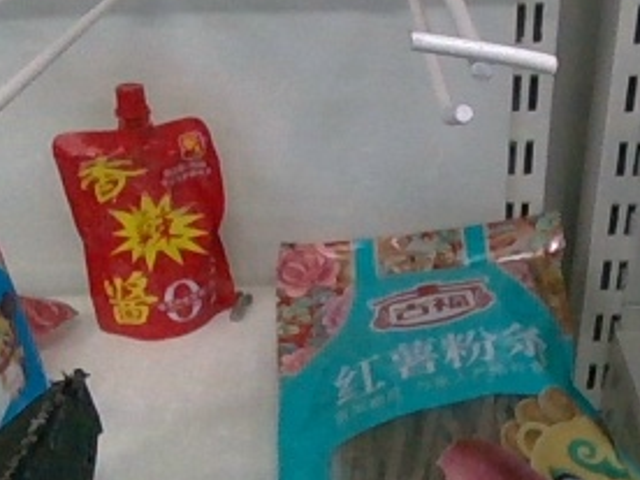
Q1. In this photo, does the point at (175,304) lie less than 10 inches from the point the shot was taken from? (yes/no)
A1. no

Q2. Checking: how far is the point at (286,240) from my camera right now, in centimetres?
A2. 66.9 centimetres

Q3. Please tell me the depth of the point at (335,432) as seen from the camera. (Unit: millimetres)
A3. 516 millimetres

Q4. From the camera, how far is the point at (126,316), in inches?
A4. 24.9 inches

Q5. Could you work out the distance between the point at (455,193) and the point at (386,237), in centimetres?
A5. 5.9 centimetres

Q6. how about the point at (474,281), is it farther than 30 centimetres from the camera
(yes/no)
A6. yes

